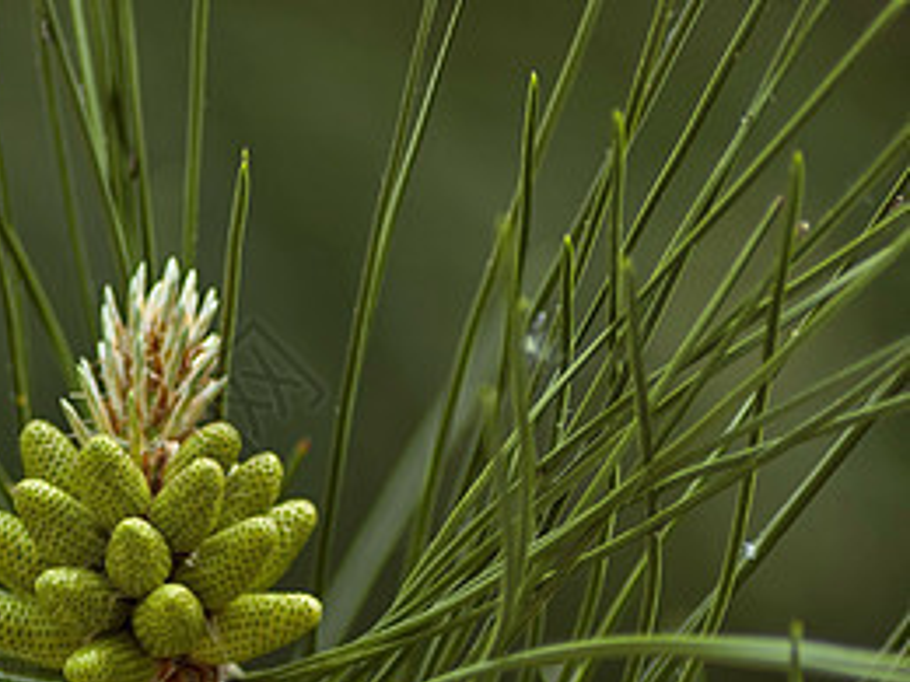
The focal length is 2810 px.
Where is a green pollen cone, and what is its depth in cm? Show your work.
Position in the image: (257, 627)
Opposite edges: (194, 652), (316, 603)
Apparent size = sqrt((316 - 194)^2 + (652 - 603)^2) = 131 px
Physical size: about 1.5 cm
Depth = focal length * physical size / apparent size = 2810 * 1.5 / 131 = 32.2 cm
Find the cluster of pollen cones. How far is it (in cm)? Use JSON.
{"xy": [145, 533], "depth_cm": 30.5}
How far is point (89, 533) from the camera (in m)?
0.314
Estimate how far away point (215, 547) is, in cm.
31.2
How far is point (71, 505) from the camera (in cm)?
31.2
